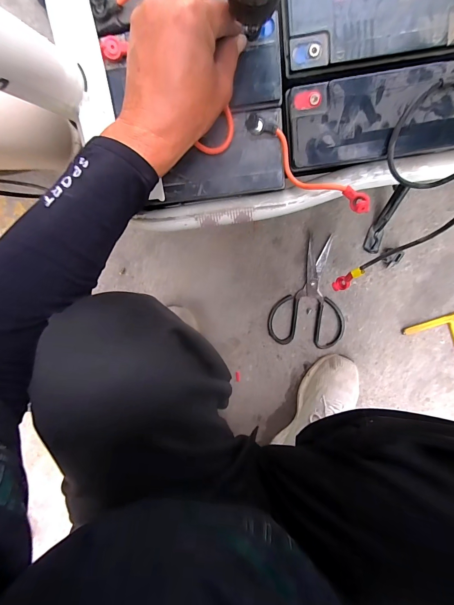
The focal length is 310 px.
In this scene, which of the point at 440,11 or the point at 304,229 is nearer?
the point at 440,11

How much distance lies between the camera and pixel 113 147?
0.756 feet

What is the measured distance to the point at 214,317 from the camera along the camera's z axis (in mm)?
618

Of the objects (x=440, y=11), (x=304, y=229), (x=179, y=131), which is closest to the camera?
(x=179, y=131)

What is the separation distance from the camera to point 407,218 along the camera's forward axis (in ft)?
1.894

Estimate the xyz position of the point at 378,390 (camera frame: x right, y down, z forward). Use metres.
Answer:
(0.300, 0.173, 0.620)

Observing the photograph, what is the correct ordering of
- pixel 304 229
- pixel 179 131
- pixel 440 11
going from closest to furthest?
pixel 179 131 → pixel 440 11 → pixel 304 229

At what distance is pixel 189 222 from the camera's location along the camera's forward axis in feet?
1.203

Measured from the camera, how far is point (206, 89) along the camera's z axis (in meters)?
0.239

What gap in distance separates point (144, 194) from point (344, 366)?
0.482 m

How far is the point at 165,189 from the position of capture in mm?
330

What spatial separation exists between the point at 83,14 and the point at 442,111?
1.125ft

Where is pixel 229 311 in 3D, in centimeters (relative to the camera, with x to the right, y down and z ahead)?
(0.4, 1.7, 61.8)

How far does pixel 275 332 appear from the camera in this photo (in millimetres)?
620

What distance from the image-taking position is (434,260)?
58.3 centimetres

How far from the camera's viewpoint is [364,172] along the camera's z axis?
33.7cm

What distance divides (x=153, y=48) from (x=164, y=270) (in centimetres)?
41.8

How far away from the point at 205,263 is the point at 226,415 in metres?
0.312

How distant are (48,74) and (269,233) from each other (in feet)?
1.325

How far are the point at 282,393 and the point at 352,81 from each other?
1.692ft

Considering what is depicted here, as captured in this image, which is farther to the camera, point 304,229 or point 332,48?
point 304,229

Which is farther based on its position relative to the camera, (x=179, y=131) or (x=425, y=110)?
(x=425, y=110)

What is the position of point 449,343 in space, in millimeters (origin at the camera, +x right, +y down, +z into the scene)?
(424, 78, 599)
